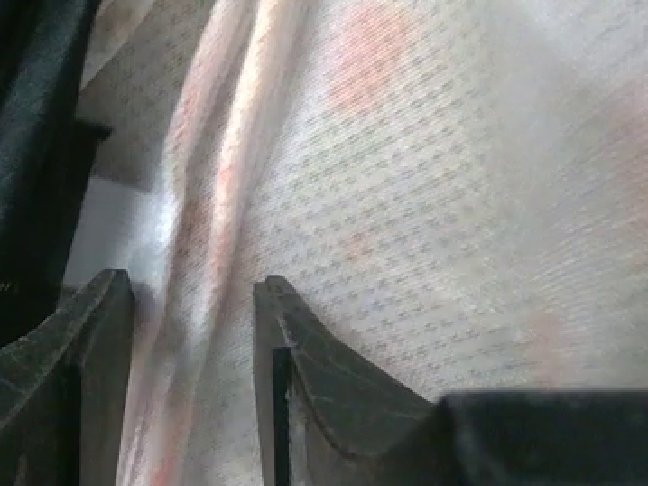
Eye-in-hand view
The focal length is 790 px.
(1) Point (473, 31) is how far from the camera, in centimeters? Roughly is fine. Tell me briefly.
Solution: About 15 centimeters from the camera.
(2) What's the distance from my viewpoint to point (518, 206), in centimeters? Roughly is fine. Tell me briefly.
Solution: It's 15 centimeters away.
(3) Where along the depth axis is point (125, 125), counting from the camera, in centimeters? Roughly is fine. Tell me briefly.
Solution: I'd estimate 15 centimeters.
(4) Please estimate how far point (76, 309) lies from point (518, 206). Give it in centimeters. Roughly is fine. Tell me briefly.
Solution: My estimate is 8 centimeters.
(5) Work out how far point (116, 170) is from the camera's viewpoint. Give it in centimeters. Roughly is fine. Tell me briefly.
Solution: It's 15 centimeters away.
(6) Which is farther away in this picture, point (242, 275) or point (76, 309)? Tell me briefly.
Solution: Point (242, 275) is farther.
